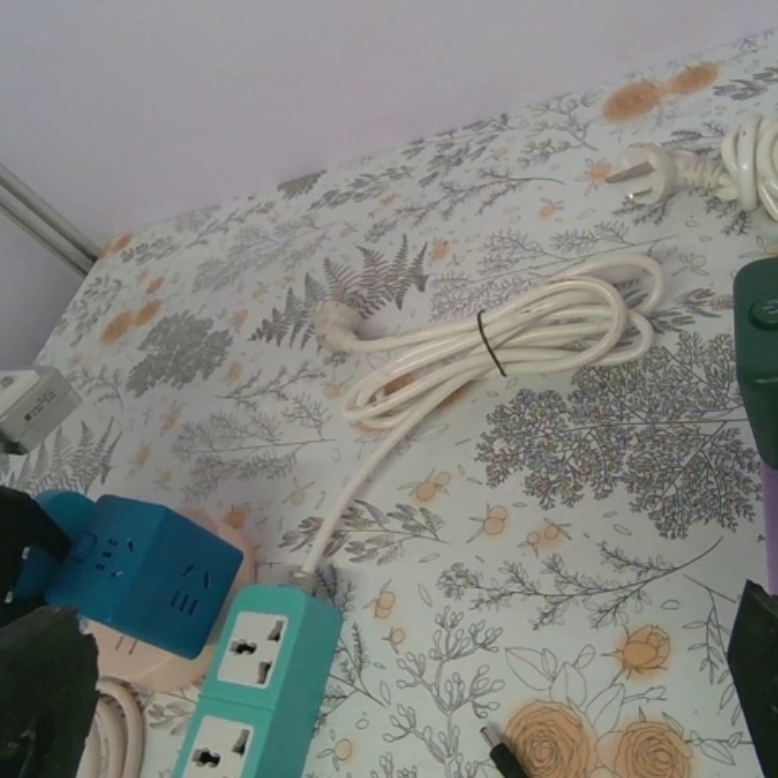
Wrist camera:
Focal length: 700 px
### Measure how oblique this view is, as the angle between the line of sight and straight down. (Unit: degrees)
48

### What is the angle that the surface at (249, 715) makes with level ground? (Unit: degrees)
2

